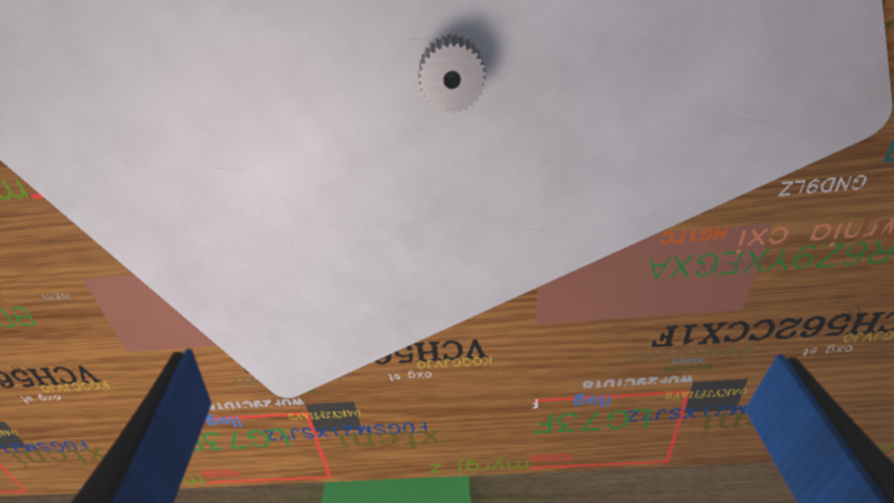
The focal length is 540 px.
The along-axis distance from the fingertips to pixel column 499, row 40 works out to 11.6 in.
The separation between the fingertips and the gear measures 10.9 in.
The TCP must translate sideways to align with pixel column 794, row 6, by 8.1 in to the right.
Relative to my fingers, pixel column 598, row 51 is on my right.
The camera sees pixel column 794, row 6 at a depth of 12.6 in.
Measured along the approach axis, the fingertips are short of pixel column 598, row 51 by 11.6 in.
